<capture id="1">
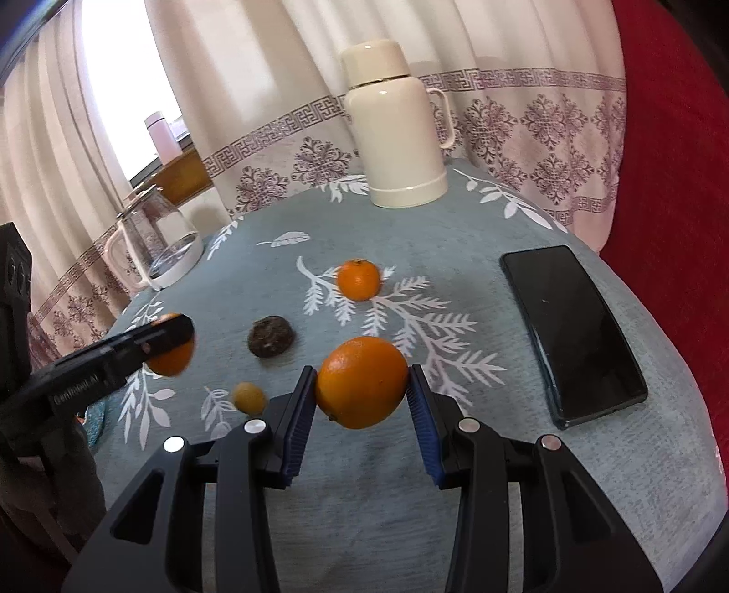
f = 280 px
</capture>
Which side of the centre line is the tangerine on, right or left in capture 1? left
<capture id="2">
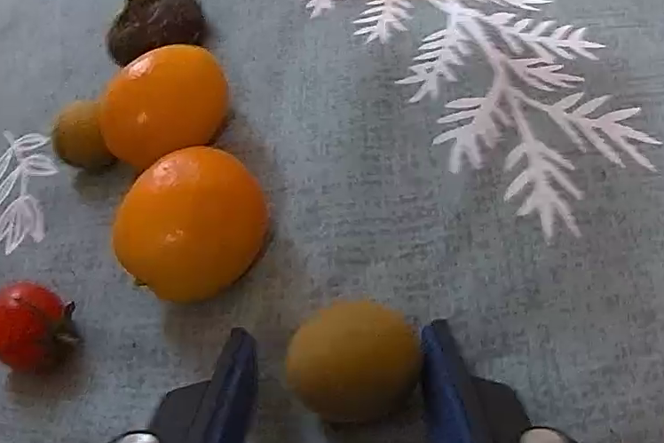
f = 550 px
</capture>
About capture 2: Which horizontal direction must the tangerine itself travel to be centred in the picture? right
